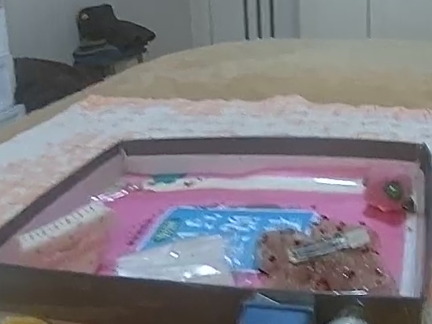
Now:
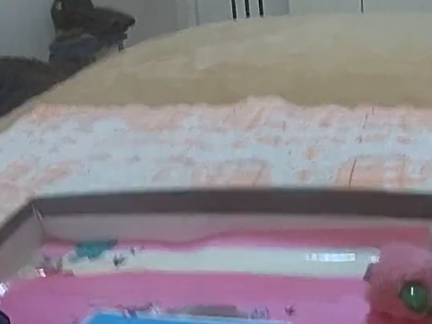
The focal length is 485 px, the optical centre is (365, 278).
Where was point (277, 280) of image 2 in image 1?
[304, 192]
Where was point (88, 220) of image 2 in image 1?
[165, 158]
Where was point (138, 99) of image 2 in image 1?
[179, 95]
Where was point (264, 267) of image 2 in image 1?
[295, 186]
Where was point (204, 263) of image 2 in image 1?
[253, 184]
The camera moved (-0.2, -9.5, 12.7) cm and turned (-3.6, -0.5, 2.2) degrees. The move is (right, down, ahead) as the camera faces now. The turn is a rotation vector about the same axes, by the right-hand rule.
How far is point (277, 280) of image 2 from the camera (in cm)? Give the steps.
Match in image 1: (304, 192)
Lens distortion: small
With the camera's turn undone = (304, 192) rotated by (3.6, 0.5, -2.2) degrees = (304, 163)
Disparity in y = 163 - 280 = -117 px
Pixels from centre = 163 - 278 = -115 px
Depth = (focal length · move down - pixels from centre · move ahead) / disparity = (485 · (-9.5) - (-115) · 12.7) / (-117) = (-4607.5 - (-1460.5)) / (-117) = -3147 / (-117) = 26.9 cm
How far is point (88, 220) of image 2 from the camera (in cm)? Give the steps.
Match in image 1: (165, 158)
Lens distortion: too large to triangulate
Depth by eye ≈ 29.7 cm
